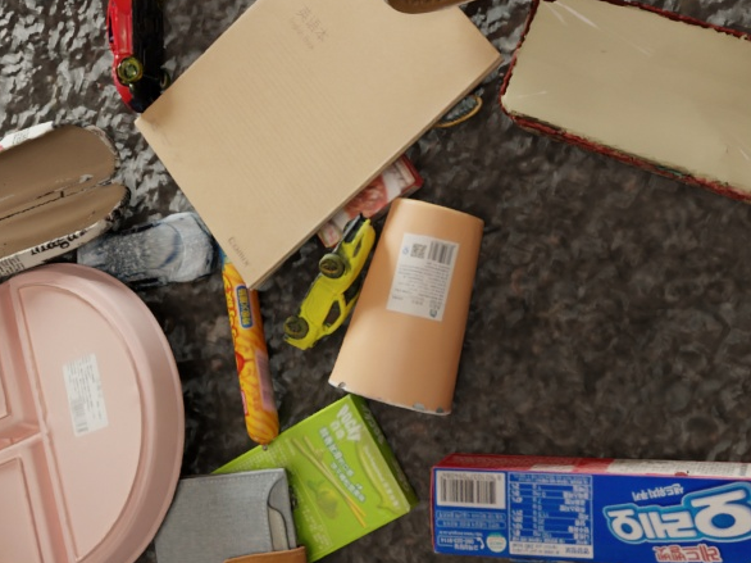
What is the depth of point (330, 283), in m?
0.726
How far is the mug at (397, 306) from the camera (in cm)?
72.9
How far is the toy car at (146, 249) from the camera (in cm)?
81.1
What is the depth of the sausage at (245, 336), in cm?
78.1
